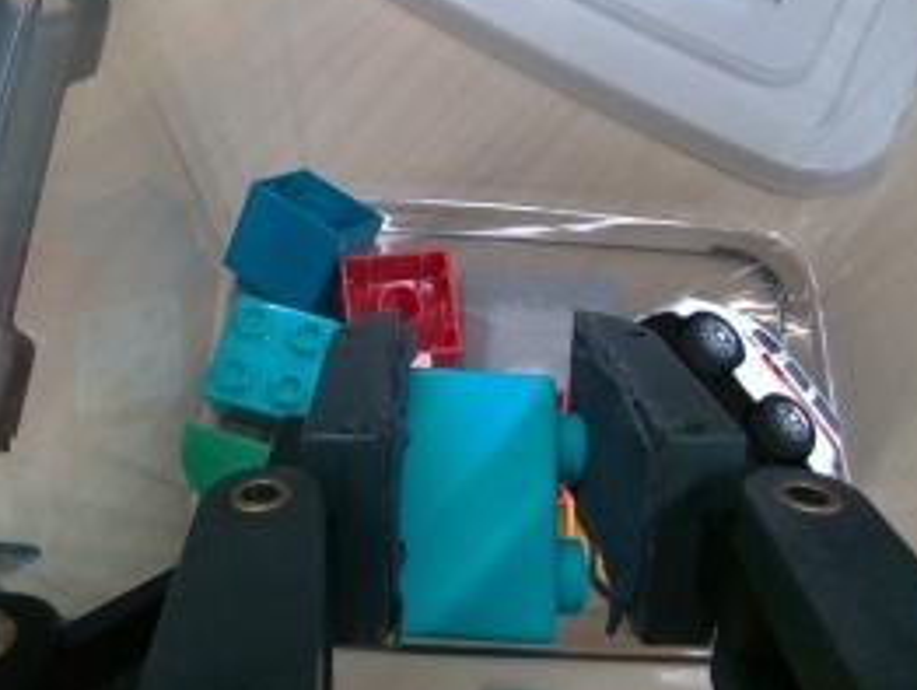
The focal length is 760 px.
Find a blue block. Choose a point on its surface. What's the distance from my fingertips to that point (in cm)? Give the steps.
Where the fingertips would meet: at (487, 390), depth: about 11.4 cm
Blue block: at (299, 236), depth: about 21.6 cm
Ahead = object depth - fingertip depth = 21.6 - 11.4 = 10.2 cm
Right of the fingertips: about -4.5 cm
Down from the fingertips: about -3.7 cm
Total distance = sqrt(ahead^2 + right^2 + down^2) = sqrt(10.2^2 + (-4.5)^2 + (-3.7)^2) = 11.7 cm
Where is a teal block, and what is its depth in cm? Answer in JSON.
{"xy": [477, 499], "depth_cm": 9.3}
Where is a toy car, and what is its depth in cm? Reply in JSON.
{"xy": [754, 383], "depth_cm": 19.8}
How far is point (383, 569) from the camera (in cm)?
8.0
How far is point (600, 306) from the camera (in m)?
0.251
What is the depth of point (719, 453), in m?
0.077
